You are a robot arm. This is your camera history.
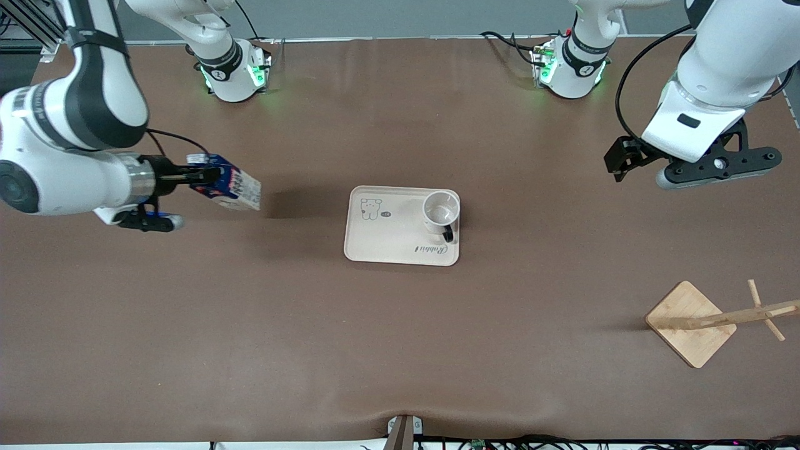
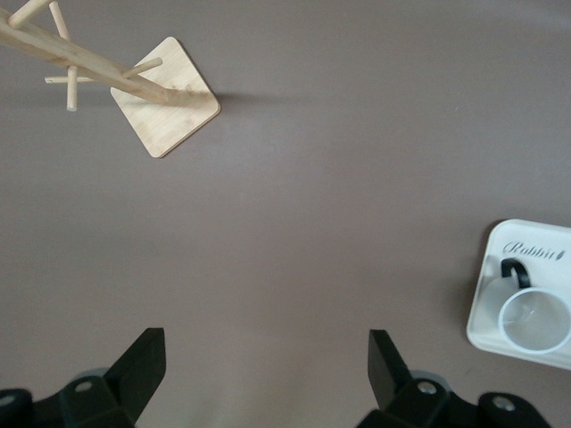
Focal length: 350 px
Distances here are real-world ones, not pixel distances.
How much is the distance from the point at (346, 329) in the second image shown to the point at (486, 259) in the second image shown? ~26.2 cm
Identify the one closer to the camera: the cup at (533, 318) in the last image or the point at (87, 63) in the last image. the point at (87, 63) in the last image
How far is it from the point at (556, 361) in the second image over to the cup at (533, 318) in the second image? ~9.0 cm
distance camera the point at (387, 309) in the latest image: ~60.2 cm
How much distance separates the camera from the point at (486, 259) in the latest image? ~56.0 cm
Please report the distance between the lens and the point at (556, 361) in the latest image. ~55.8 cm
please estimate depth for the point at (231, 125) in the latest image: ~61.6 cm
